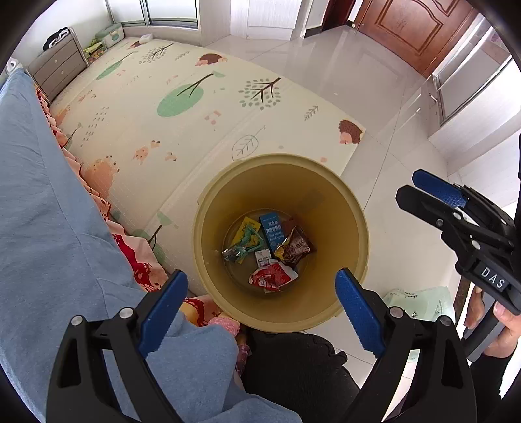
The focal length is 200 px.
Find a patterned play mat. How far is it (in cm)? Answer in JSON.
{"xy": [195, 130], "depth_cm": 62.3}
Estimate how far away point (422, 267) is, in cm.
60.5
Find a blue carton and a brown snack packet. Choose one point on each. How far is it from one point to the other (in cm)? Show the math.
Blue carton: at (272, 228), depth ≈ 52.0 cm
Brown snack packet: at (295, 249), depth ≈ 49.9 cm
Offset across the image ≈ 7.8 cm
Depth offset = 52.0 - 49.9 = 2.1 cm
Distance = √(offset across the image² + depth offset²) = √(7.8² + 2.1²) = 8.1 cm
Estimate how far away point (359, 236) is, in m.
0.314
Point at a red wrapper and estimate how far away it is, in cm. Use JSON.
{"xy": [272, 277], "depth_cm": 46.3}
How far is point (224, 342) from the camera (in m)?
0.165
